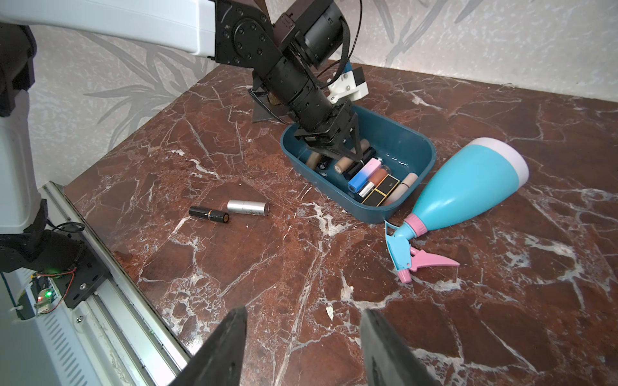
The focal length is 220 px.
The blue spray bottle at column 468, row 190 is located 11.4 inches from the end effector's fingertips.
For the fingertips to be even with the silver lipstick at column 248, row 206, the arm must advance 11.0 inches.
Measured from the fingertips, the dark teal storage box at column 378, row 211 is 8.9 inches away.
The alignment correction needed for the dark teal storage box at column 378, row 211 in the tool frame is 4.0 inches to the right and 2.5 inches down.
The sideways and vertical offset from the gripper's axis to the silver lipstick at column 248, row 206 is 3.9 inches to the left and 4.2 inches down.
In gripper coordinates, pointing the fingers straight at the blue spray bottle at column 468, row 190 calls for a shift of 8.4 inches to the right and 1.3 inches down.
